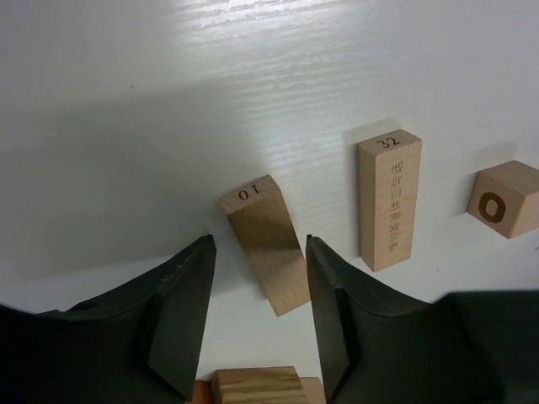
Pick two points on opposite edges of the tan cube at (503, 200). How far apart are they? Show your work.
Actual size ~ 4.1 cm
Opposite edges: (503, 164), (503, 235)
Size in pixels = 235 - 164 = 71 px
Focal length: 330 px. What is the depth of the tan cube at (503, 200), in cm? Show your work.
Depth = focal length * actual size / size in pixels = 330 * 4.1 / 71 = 19.1 cm
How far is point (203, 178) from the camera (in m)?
0.134
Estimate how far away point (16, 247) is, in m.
0.122
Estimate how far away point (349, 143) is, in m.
0.149
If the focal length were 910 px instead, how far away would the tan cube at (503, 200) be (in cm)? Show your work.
Depth = focal length * actual size / size in pixels = 910 * 4.1 / 71 = 52.5 cm
